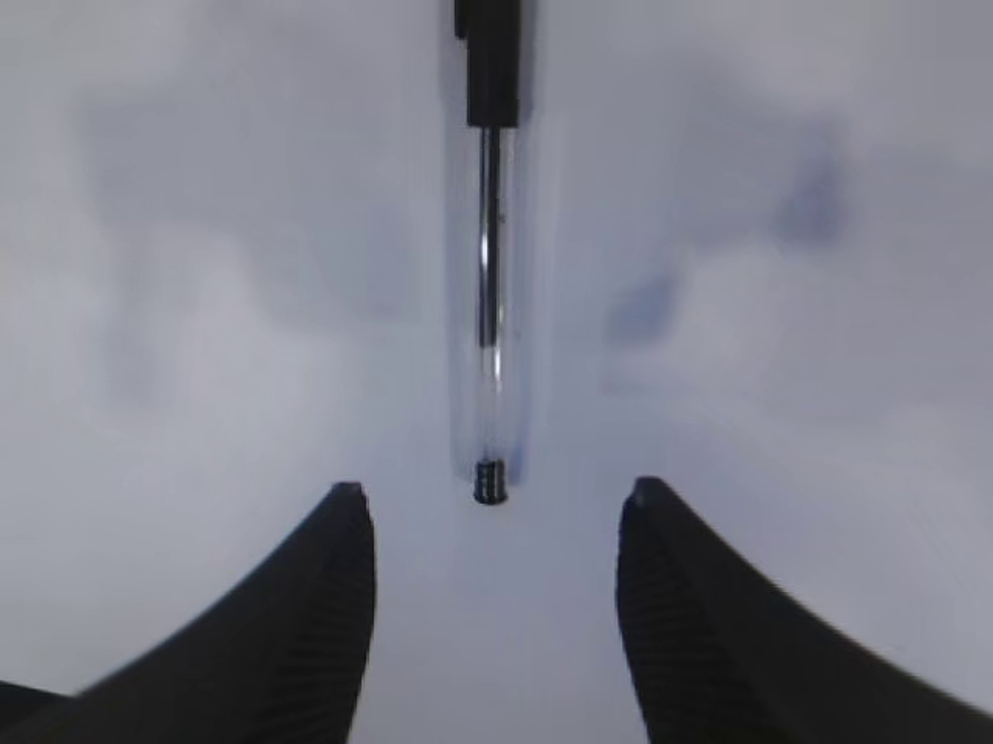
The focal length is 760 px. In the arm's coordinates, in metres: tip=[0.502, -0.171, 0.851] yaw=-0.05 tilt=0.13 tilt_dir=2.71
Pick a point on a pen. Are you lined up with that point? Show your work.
Pen: pixel (494, 55)
Spot straight below the gripper: (518, 356)
Offset right in the picture ≈ -0.005 m
Offset up in the picture ≈ 0.066 m
Picture right, in the arm's axes = (cos(yaw), sin(yaw)) = (cos(-0.05), sin(-0.05)) = (0.999, -0.050)
Picture up, in the arm's axes = (-sin(yaw), cos(yaw)) = (0.050, 0.999)
Move = offset right × picture right + offset up × picture up = -0.005 × (0.999, -0.050) + 0.066 × (0.050, 0.999) = (-0.002, 0.066) m
Goal = tip + move = (0.502, -0.171) + (-0.002, 0.066) = (0.500, -0.105) m
Length of the move = √((-0.002)² + 0.066²) = 0.066 m
Lined up (within 0.02 m)? 0.066 ≥ 0.02, so no
